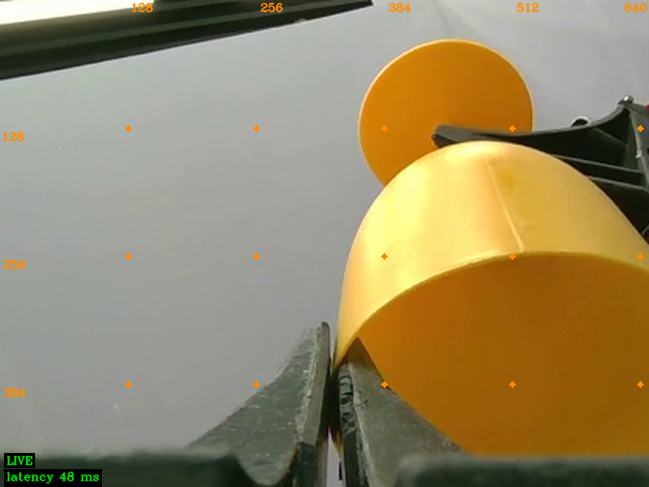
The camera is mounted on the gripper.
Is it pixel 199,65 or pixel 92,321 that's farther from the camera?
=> Pixel 199,65
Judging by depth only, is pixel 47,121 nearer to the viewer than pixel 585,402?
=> No
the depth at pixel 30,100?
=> 737 millimetres
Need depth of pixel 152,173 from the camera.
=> 761 millimetres
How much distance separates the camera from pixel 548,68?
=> 907 millimetres
